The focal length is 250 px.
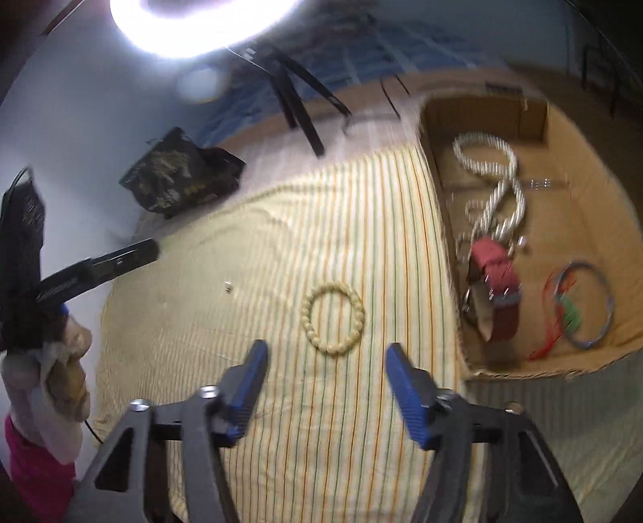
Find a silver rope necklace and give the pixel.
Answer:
(520, 201)

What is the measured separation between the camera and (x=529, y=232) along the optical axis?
0.504 feet

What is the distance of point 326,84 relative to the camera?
47.1 centimetres

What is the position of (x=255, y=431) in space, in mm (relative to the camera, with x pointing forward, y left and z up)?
(189, 62, -138)

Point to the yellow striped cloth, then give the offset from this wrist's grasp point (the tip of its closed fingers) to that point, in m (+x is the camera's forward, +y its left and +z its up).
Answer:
(281,241), offset (0.136, 0.047, 0.078)

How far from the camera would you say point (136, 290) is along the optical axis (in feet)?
1.25

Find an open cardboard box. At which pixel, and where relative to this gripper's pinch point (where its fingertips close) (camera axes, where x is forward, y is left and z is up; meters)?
[442, 225], offset (0.002, -0.069, 0.068)

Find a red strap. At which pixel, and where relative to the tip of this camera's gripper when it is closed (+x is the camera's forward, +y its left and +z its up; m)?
[498,278], offset (-0.024, -0.090, 0.037)

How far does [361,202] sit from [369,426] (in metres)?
0.21

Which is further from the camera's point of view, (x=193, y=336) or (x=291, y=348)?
(x=193, y=336)

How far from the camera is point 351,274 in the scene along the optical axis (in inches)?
8.43

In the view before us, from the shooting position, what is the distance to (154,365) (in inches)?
11.01

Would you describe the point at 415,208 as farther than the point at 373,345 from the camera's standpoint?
Yes

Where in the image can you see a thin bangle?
(603,306)

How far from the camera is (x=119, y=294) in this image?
1.363 ft

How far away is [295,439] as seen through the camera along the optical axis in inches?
6.82

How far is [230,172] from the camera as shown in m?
0.36

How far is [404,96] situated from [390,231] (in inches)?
10.90

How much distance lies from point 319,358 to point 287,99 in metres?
0.32

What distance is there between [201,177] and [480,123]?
1.269 feet

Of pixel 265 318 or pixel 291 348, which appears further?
pixel 265 318

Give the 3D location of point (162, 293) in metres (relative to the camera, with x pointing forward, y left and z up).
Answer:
(0.333, 0.255, -0.021)

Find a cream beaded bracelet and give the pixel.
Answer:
(308,318)
